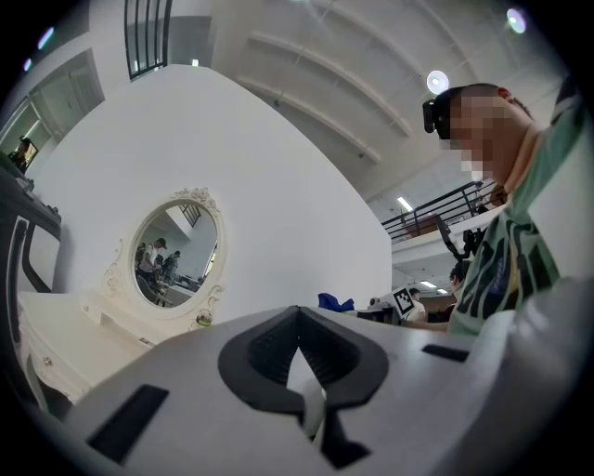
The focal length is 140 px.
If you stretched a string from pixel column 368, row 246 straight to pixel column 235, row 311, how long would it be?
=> Roughly 45.9 inches
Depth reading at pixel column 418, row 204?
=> Roughly 172.3 inches
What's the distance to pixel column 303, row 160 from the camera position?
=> Roughly 44.9 inches
